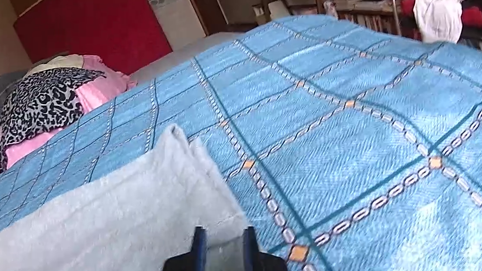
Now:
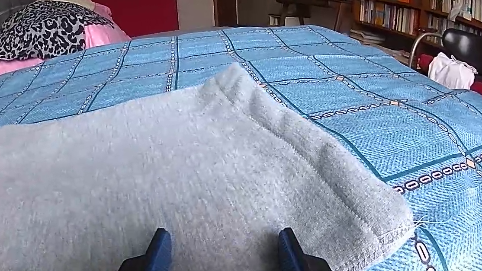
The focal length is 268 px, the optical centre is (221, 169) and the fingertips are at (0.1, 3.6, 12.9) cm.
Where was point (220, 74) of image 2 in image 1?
[162, 140]
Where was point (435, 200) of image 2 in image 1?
[368, 240]
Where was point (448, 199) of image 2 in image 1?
[386, 235]
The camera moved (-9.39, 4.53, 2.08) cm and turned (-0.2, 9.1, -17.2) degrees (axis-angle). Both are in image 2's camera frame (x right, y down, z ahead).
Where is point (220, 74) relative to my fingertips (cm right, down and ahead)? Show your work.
In image 1: (162, 140)
Lens distortion: small
Corrected for the turn = (162, 140) rotated by (0.2, -9.1, 17.2) degrees = (128, 114)
Parallax in x = 128 − 220 = -92 px
Pixels from centre = 128 − 221 = -93 px
Depth = (focal length × move right − pixels from centre × move ahead) / parallax = (268 × (-9.39) − (-93) × 2.08) / (-92) = (-2516.52 − (-193.44)) / (-92) = -2323.08 / (-92) = 25.3 cm
Right of the camera ≈ -0.1 cm
Down from the camera ≈ -9.4 cm
From the fingertips = (right, down, depth) − fingertips = (-0.1, -9.4, 25.3) − (0.1, 3.6, 12.9) = (-0.2, -13.0, 12.4) cm
Between the fingers? no
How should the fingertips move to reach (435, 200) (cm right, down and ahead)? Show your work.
In image 1: (368, 240)
Lens distortion: too large to triangulate
Estimated depth ≈ 13.8 cm
Right of the camera ≈ 14.6 cm
Down from the camera ≈ 2.1 cm
From the fingertips = (right, down, depth) − fingertips = (14.6, 2.1, 13.8) − (0.1, 3.6, 12.9) = (14.5, -1.5, 0.9) cm
Between the fingers? no
